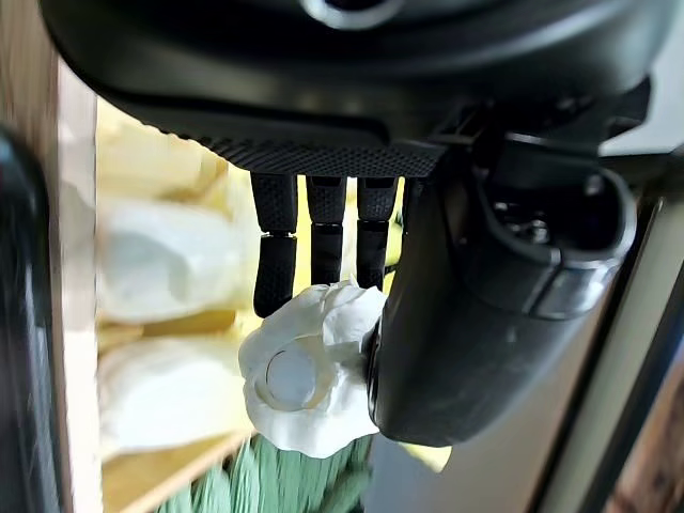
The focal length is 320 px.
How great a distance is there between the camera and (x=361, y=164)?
0.086 meters

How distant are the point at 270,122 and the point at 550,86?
0.142ft

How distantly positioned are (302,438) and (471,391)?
6.5 centimetres

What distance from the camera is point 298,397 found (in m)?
0.108

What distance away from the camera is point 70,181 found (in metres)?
0.148

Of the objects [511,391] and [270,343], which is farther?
[270,343]

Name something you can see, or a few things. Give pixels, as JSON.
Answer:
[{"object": "Chinese cabbage", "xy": [309, 369]}]

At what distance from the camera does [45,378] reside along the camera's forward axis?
0.544 feet

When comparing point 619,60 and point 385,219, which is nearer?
point 619,60

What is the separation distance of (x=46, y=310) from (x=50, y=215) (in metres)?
0.047

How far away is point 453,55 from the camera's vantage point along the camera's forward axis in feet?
0.140

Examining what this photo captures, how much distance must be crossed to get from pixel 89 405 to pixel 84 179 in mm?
121

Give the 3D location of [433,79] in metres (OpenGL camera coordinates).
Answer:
(0.010, 0.027, -0.046)

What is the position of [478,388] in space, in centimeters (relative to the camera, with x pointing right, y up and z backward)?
(2.5, -2.5, -6.8)

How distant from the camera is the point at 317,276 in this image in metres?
0.164

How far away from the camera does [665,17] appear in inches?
1.47

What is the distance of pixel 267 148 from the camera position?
7.9 centimetres
